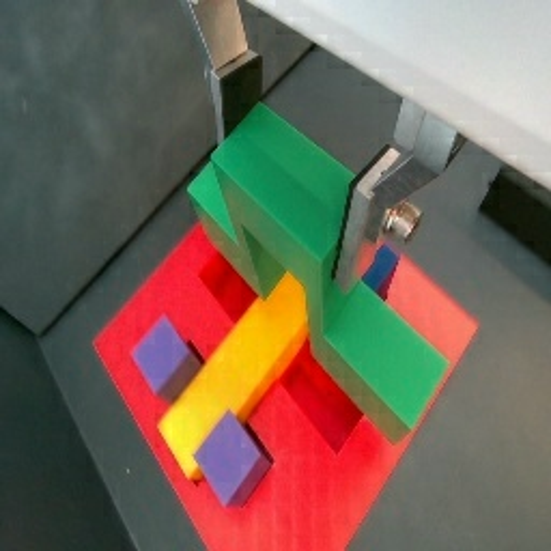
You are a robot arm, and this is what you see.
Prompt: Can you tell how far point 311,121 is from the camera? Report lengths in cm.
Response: 42.8

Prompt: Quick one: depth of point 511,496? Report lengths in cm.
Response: 26.6

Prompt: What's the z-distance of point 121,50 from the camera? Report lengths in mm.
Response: 364

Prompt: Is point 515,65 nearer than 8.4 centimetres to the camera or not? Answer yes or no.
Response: yes

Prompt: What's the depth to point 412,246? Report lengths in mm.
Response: 351

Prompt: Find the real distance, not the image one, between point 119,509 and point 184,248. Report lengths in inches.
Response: 7.3

